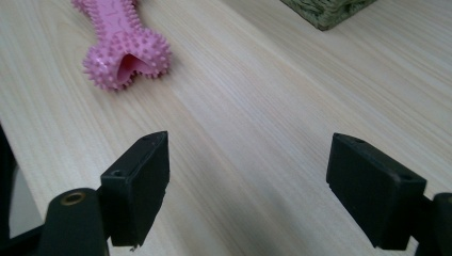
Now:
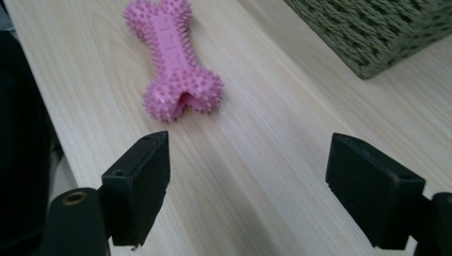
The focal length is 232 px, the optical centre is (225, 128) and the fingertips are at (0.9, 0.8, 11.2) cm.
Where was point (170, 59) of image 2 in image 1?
[111, 24]
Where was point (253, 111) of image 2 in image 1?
[207, 72]
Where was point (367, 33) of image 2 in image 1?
out of view
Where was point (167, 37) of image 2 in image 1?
[108, 4]
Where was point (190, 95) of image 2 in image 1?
[133, 57]
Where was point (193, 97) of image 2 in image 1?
[137, 59]
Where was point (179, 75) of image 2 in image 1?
[120, 37]
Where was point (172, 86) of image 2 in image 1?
[111, 49]
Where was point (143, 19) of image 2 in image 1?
out of view
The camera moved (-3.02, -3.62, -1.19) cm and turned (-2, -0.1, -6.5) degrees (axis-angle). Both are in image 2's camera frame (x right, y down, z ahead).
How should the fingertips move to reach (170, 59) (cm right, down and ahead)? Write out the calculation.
Same point in image 1: (111, 24)
Lens distortion: small
With the camera's turn undone = (111, 24) rotated by (2, 0.1, 6.5) degrees = (123, 2)
Shift in y = 2 - 59 = -57 px
Pixels from centre = 2 - 128 = -126 px
Depth = (focal length * move down - pixels from centre * move ahead) / shift = (232 * (-3.62) - (-126) * (-1.19)) / (-57) = (-839.84 - 149.94) / (-57) = -989.78 / (-57) = 17.4 cm
Right of the camera = (x - centre x) * depth / focal length = (170 - 225) * 17.4 / 232 = -4.1 cm
Down from the camera = (y - centre y) * depth / focal length = (59 - 128) * 17.4 / 232 = -5.2 cm
Offset = (right, down, depth) - fingertips = (-4.1, -5.2, 17.4) - (0.9, 0.8, 11.2) = (-5.0, -6.0, 6.2) cm
Between the fingers? no
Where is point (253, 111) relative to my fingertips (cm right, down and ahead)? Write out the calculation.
Same point in image 1: (207, 72)
Lens distortion: small
With the camera's turn undone = (207, 72) rotated by (2, 0.1, 6.5) degrees = (214, 62)
Shift in y = 62 - 111 = -49 px
Pixels from centre = 62 - 128 = -66 px
Depth = (focal length * move down - pixels from centre * move ahead) / shift = (232 * (-3.62) - (-66) * (-1.19)) / (-49) = (-839.84 - 78.54) / (-49) = -918.38 / (-49) = 18.7 cm
Right of the camera = (x - centre x) * depth / focal length = (253 - 225) * 18.7 / 232 = 2.3 cm
Down from the camera = (y - centre y) * depth / focal length = (111 - 128) * 18.7 / 232 = -1.4 cm
Offset = (right, down, depth) - fingertips = (2.3, -1.4, 18.7) - (0.9, 0.8, 11.2) = (1.4, -2.2, 7.5) cm
Between the fingers? no
